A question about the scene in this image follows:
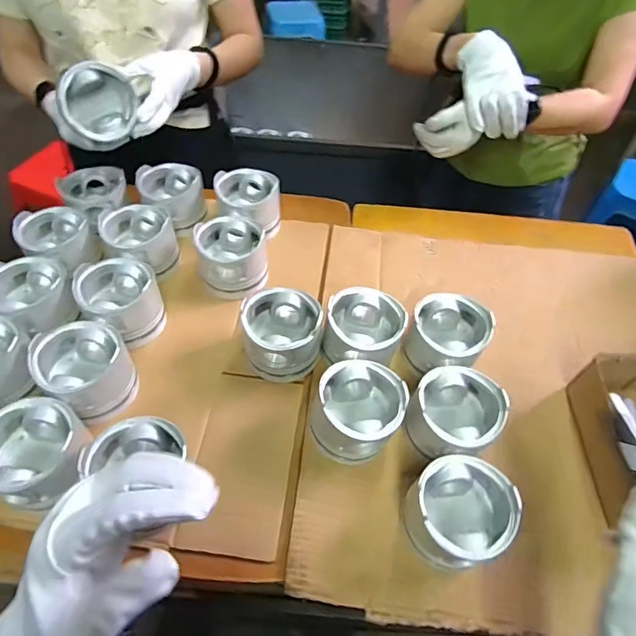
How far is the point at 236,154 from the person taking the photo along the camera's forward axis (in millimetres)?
1473

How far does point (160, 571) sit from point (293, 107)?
211.2 centimetres

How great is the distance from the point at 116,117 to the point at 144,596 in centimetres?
68.1

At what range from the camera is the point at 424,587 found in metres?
0.510

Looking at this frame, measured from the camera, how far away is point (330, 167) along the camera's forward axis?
1488mm

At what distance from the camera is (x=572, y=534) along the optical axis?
535 millimetres

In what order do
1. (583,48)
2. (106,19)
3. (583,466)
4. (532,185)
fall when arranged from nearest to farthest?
(583,466) → (106,19) → (583,48) → (532,185)

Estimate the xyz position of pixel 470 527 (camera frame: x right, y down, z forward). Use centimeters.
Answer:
(16.6, 22.9, 51.1)

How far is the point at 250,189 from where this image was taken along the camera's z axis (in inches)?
32.12

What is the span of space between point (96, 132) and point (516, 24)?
769mm

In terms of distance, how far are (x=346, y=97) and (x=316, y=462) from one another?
1.960 m

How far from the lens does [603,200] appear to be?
1.773 m

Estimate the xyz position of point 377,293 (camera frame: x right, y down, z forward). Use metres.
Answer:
(0.080, -0.033, 0.634)

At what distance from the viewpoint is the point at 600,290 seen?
75.4 cm

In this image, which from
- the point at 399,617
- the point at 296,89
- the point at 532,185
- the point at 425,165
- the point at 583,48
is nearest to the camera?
the point at 399,617

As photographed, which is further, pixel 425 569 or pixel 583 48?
pixel 583 48

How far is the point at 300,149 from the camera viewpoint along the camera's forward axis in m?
1.452

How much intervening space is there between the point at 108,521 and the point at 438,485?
375 millimetres

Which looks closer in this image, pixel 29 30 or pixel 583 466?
pixel 583 466

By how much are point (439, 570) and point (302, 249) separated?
0.504 m

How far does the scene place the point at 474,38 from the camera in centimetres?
76.8

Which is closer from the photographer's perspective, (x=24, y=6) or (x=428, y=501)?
(x=428, y=501)

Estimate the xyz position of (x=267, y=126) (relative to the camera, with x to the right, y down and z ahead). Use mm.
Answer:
(-222, -847, 2075)
